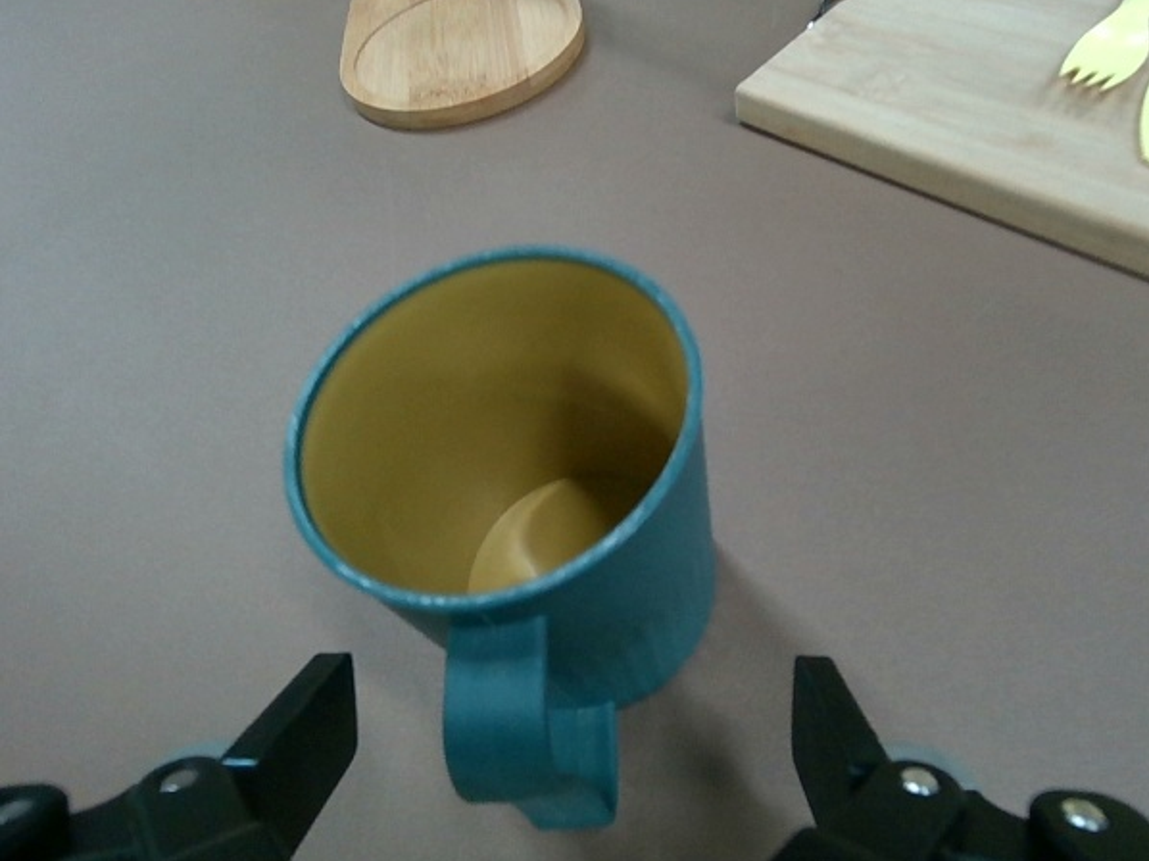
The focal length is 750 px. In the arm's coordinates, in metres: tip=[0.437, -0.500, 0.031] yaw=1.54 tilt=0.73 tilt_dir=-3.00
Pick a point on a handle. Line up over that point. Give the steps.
Handle: pixel (527, 750)
Going straight down, the gripper lands at: (574, 699)
Error right in the picture ≈ 0.001 m
Error up in the picture ≈ -0.019 m
Picture right, in the arm's axes = (cos(yaw), sin(yaw)) = (cos(1.54), sin(1.54)) = (0.031, 1.000)
Picture up, in the arm's axes = (-sin(yaw), cos(yaw)) = (-1.000, 0.031)
Move = error right × picture right + error up × picture up = 0.001 × (0.031, 1.000) + (-0.019) × (-1.000, 0.031) = (0.019, 0.000) m
Goal = tip + move = (0.437, -0.500) + (0.019, 0.000) = (0.456, -0.500) m
Length of the move = √(0.019² + 0.000²) = 0.019 m
Already lined up (within 0.02 m)? 0.019 < 0.02, so yes
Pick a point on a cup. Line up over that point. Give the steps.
Cup: pixel (496, 442)
Going straight down, the gripper lands at: (574, 699)
Error right in the picture ≈ -0.025 m
Error up in the picture ≈ 0.071 m
Picture right, in the arm's axes = (cos(yaw), sin(yaw)) = (cos(1.54), sin(1.54)) = (0.031, 1.000)
Picture up, in the arm's axes = (-sin(yaw), cos(yaw)) = (-1.000, 0.031)
Move = error right × picture right + error up × picture up = -0.025 × (0.031, 1.000) + 0.071 × (-1.000, 0.031) = (-0.072, -0.023) m
Goal = tip + move = (0.437, -0.500) + (-0.072, -0.023) = (0.365, -0.523) m
Length of the move = √((-0.072)² + (-0.023)²) = 0.076 m
Already lined up (within 0.02 m)? 0.076 ≥ 0.02, so no
